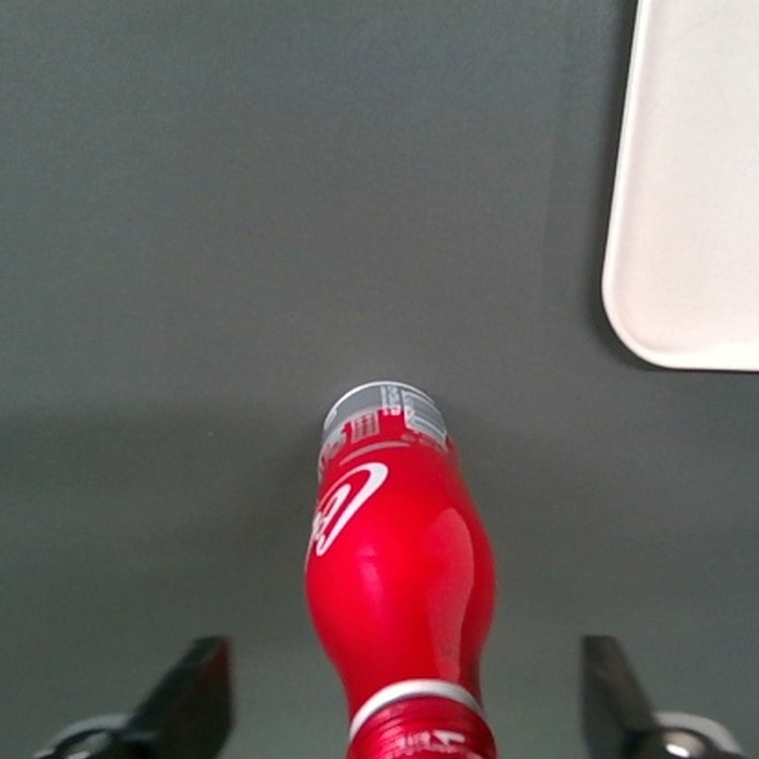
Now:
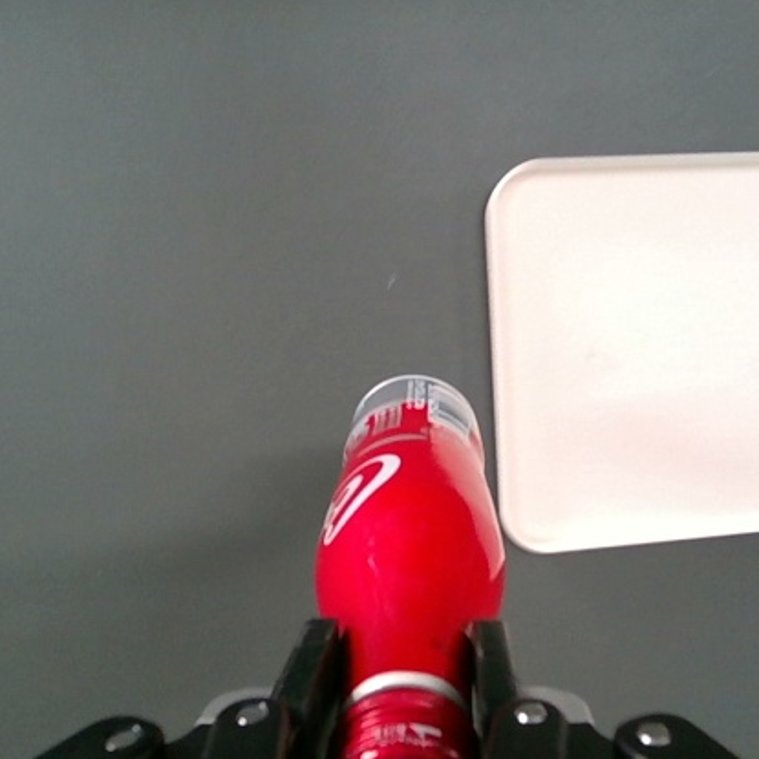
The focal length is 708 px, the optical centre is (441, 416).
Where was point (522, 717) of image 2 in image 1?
on the gripper
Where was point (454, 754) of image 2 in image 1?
moved
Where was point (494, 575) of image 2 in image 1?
moved
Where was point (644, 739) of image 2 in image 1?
on the gripper
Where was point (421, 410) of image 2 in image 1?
moved
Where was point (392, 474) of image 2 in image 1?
moved
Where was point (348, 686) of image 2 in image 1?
moved
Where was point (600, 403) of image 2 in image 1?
out of view
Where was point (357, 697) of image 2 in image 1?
moved
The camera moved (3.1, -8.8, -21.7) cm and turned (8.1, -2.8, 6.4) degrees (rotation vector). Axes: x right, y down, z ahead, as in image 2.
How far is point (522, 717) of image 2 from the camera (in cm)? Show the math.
Match in image 1: it moves with the camera, so can't triangulate
Depth by eye ≈ 10.6 cm
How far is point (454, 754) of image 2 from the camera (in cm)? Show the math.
Match in image 1: it moved, so can't triangulate
Depth by eye ≈ 12.9 cm
